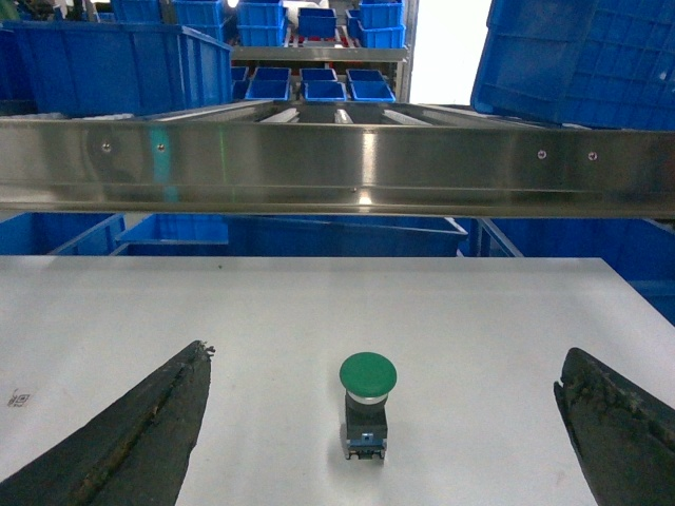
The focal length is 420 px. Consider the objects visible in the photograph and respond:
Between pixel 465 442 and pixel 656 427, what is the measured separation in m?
0.28

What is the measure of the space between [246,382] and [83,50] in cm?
84.2

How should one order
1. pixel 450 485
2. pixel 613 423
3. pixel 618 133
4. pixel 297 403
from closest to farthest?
pixel 613 423, pixel 450 485, pixel 297 403, pixel 618 133

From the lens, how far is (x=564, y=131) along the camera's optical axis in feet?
1.47

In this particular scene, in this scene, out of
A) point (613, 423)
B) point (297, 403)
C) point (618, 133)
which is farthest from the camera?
point (618, 133)

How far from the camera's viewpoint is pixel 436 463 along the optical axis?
306mm

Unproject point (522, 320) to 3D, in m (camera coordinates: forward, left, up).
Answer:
(0.454, -0.190, -0.062)

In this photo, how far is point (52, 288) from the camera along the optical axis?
1.582 feet

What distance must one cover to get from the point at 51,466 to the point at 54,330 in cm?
43.7

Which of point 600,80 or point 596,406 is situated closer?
point 596,406

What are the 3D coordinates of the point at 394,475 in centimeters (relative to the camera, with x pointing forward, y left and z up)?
(29.7, -3.5, -14.9)

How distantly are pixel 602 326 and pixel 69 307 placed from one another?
1.869 feet

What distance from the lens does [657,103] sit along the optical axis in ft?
1.76

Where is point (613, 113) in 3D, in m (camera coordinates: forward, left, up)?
(0.531, -0.337, 0.188)

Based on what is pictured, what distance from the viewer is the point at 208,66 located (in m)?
1.02

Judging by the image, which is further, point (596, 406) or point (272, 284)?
point (272, 284)

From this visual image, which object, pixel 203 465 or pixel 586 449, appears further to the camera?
pixel 203 465

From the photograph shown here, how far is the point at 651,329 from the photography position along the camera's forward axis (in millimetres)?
447

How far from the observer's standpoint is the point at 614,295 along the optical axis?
1.634ft

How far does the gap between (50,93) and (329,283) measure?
80.4 cm

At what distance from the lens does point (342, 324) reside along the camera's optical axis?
0.44 meters

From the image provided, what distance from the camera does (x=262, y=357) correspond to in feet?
1.30

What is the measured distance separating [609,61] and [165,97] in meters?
0.81
